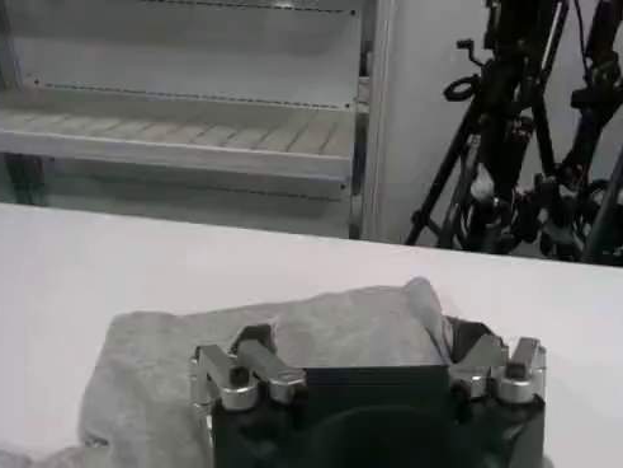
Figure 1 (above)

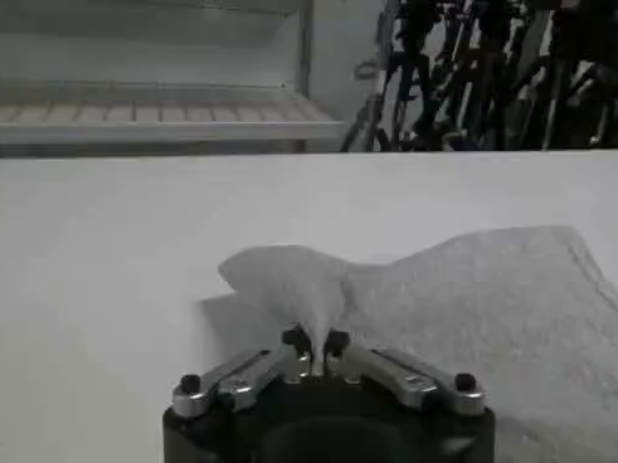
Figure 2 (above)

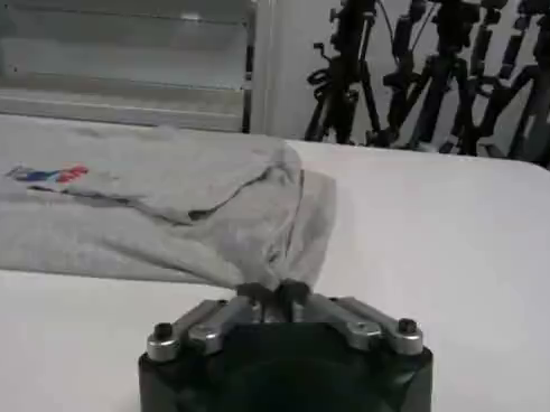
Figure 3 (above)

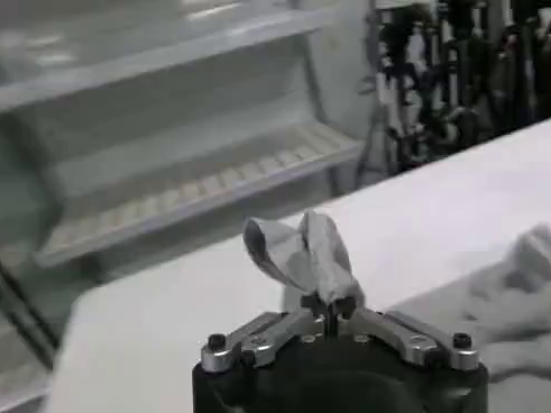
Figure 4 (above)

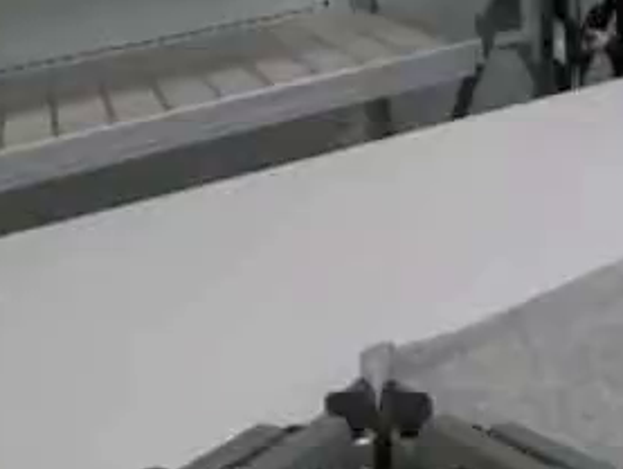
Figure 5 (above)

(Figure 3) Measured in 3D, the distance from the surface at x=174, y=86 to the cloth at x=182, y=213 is 1074 millimetres.
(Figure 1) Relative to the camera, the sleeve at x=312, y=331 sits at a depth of 227 millimetres.
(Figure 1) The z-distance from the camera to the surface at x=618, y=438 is 164 millimetres.
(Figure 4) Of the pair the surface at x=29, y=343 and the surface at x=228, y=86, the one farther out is the surface at x=228, y=86.
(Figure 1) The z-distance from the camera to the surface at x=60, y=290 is 260 millimetres.
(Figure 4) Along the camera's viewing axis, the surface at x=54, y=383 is 454 millimetres out.
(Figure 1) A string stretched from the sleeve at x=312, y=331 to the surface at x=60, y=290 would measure 153 millimetres.
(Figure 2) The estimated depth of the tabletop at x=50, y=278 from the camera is 296 millimetres.
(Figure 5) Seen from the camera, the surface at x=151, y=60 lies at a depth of 1031 millimetres.
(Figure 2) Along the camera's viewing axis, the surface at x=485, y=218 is 469 millimetres out.
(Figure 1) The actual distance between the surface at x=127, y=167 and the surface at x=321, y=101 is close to 555 millimetres.
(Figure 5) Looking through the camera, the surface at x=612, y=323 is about 250 millimetres away.
